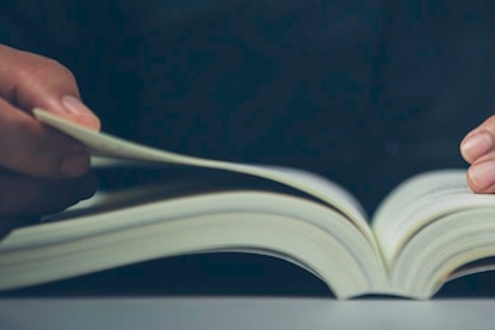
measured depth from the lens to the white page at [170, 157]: 39.8 cm
